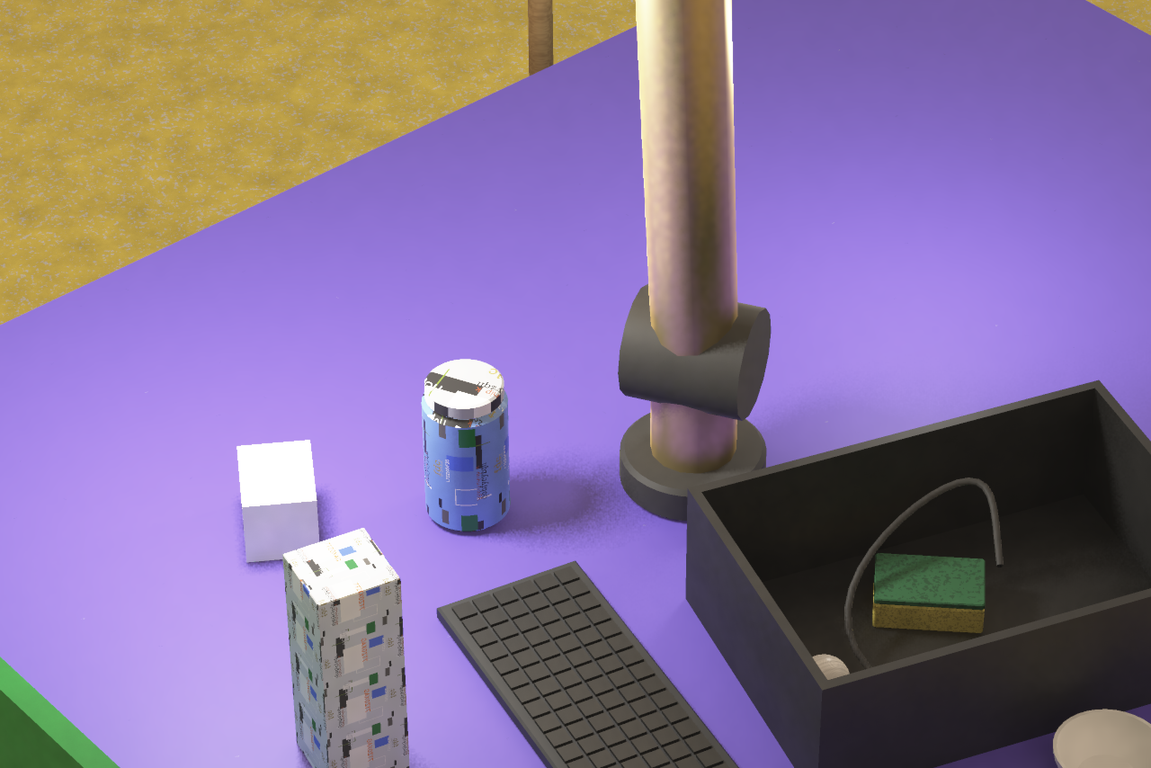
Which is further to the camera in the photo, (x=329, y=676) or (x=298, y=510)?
(x=298, y=510)

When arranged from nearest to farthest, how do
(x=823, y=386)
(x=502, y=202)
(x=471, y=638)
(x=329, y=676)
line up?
(x=329, y=676)
(x=471, y=638)
(x=823, y=386)
(x=502, y=202)

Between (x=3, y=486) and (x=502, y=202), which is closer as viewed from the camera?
(x=3, y=486)

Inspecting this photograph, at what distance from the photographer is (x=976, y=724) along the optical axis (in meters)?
2.778

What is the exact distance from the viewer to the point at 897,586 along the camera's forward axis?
2906 mm

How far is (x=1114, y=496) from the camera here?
299.1 cm

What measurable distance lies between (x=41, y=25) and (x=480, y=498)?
231.9 cm

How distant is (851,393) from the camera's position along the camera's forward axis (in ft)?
10.389

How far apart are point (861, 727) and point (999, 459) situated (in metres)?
0.354

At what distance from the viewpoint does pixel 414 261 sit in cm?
332.9

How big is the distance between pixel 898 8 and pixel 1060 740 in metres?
1.126

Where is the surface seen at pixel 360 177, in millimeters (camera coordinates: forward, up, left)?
(3439, 202, 210)

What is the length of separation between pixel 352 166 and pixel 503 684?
0.776m

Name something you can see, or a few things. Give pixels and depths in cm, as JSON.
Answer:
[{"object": "sponge", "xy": [929, 593], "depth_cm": 290.0}]

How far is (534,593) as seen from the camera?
9.616 feet

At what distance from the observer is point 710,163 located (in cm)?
279.5

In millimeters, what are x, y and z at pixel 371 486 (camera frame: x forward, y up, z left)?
(3067, -90, 178)

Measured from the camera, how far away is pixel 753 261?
332.6 cm
